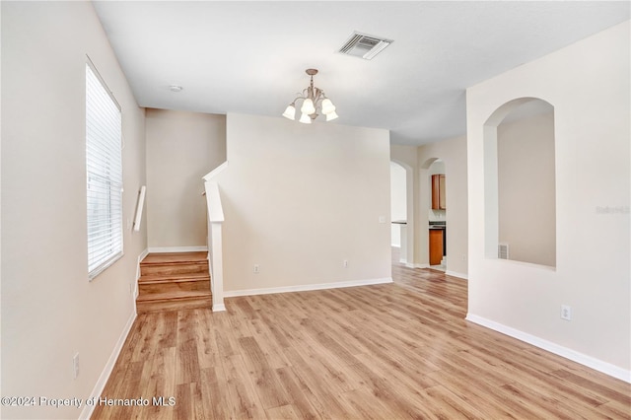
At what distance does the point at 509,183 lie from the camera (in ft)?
16.5

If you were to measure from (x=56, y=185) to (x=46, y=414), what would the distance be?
3.37 ft

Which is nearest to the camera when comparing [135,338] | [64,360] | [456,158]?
[64,360]

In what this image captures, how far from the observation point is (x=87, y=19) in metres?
2.05

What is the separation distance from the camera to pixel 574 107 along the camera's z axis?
266 centimetres

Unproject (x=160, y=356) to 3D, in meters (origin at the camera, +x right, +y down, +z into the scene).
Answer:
(-1.33, 1.26, 2.72)

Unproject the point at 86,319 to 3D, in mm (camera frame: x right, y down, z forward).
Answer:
(-1408, 675, 1948)

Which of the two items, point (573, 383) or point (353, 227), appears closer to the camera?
point (573, 383)

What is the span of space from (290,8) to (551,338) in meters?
3.43

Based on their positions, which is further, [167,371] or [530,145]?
[530,145]

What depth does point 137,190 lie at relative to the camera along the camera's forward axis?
164 inches

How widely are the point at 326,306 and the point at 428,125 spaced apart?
330 centimetres

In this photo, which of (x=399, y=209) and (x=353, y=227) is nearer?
(x=353, y=227)

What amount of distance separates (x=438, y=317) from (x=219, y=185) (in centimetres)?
336

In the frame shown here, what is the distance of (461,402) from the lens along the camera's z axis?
2041mm

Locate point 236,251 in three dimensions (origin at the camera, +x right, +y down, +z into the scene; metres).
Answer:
(-1.17, 0.62, 4.66)

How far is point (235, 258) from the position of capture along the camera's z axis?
15.3 ft

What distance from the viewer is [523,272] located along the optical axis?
3043 millimetres

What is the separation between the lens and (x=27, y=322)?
48.9 inches

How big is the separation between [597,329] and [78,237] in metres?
3.74

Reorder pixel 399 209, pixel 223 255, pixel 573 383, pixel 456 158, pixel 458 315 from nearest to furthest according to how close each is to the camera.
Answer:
pixel 573 383 → pixel 458 315 → pixel 223 255 → pixel 456 158 → pixel 399 209

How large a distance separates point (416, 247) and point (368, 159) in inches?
100

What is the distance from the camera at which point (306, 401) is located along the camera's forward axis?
207 cm
